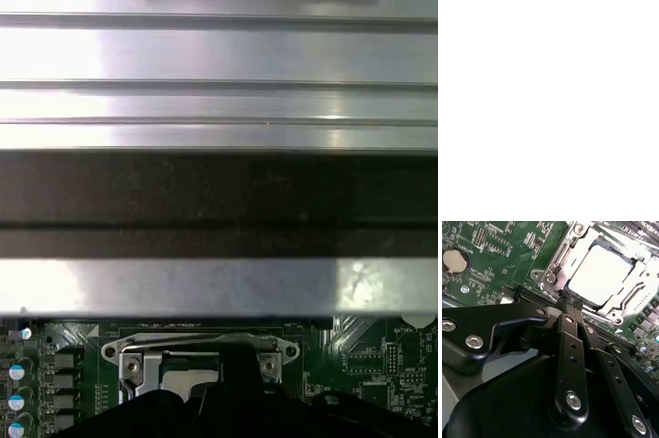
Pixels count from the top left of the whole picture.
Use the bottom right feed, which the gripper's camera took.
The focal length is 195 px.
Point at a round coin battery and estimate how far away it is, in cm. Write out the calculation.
Location: (456, 260)
Edges: (444, 265), (468, 255)
Size in the image = sqrt((468 - 444)^2 + (265 - 255)^2) = 26 px
True size ≈ 2.2 cm
Depth = focal length * true size / size in the image = 195 * 2.2 / 26 = 16.5 cm
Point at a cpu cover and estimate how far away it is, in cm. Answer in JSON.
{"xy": [553, 264], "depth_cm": 16.3}
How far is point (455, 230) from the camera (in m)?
0.157
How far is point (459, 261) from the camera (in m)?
0.164
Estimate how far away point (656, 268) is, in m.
0.165
